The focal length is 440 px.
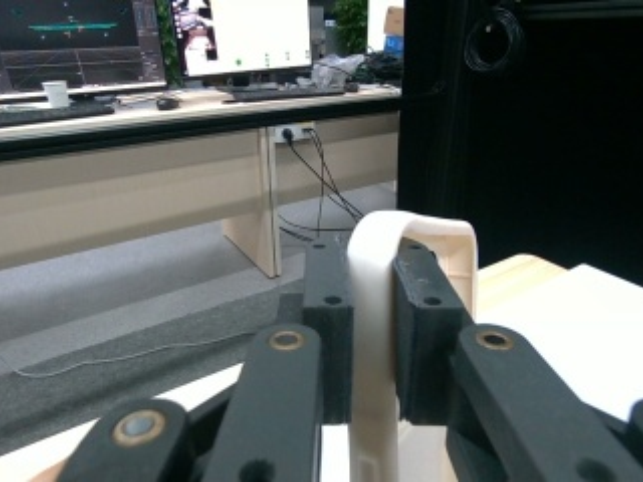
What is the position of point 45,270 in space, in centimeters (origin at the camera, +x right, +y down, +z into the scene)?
(-130.7, 13.8, 206.5)

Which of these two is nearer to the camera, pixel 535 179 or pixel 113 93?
pixel 535 179

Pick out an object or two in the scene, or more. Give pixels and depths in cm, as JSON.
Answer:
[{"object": "lid", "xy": [374, 332], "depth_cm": 9.2}]

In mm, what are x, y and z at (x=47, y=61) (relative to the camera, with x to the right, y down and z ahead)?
(-947, -621, 1505)

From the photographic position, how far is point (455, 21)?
50.78 inches

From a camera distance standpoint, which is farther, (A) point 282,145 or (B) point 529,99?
(A) point 282,145

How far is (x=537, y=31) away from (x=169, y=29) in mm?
1280

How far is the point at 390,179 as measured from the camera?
204.3cm

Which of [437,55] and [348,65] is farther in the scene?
[348,65]

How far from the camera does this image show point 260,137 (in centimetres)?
163.5

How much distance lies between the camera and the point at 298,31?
1890 mm

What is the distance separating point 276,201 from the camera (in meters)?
1.783

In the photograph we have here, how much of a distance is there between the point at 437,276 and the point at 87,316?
6.273 feet

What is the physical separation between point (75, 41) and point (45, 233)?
685 mm

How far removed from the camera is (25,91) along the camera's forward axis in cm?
150.7

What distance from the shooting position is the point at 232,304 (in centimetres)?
177.5

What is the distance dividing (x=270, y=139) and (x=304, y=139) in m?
0.141

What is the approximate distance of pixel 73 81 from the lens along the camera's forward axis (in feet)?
5.135
